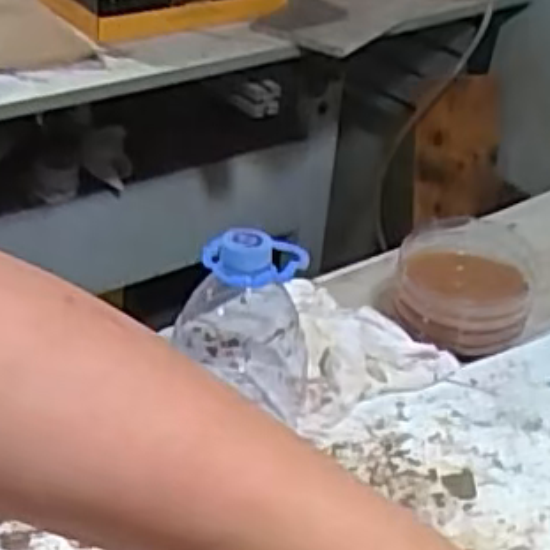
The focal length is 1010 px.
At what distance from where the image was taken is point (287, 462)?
30.7 cm

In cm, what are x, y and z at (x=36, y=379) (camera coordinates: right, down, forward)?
(-6.5, 2.9, 27.2)

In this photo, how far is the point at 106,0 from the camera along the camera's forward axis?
4.508 ft

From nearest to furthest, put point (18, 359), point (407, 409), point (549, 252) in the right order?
point (18, 359) < point (407, 409) < point (549, 252)

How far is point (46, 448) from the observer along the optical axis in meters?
0.277

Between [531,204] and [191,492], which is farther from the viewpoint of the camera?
[531,204]

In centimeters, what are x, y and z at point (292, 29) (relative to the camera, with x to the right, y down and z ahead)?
(2.3, -34.0, 142.2)

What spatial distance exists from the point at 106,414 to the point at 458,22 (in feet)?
4.495

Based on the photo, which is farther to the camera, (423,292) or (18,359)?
(423,292)

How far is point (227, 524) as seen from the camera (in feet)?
0.971

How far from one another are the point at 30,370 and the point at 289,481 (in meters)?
0.086

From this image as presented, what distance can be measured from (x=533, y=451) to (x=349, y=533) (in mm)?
388

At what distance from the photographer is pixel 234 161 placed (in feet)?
6.013

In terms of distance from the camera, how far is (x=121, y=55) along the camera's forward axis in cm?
135.3

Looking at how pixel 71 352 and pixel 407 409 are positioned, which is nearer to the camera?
pixel 71 352

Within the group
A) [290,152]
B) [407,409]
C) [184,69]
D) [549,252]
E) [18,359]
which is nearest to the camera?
[18,359]

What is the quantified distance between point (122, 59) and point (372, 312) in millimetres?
706

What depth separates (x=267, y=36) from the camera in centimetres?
142.0

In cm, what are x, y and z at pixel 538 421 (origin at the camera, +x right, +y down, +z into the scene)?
(17.5, 9.8, 68.3)

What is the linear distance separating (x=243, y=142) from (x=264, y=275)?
4.455 ft

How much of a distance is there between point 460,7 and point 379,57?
22.3 centimetres

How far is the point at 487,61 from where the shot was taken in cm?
162.6

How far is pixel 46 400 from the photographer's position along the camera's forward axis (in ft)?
0.897
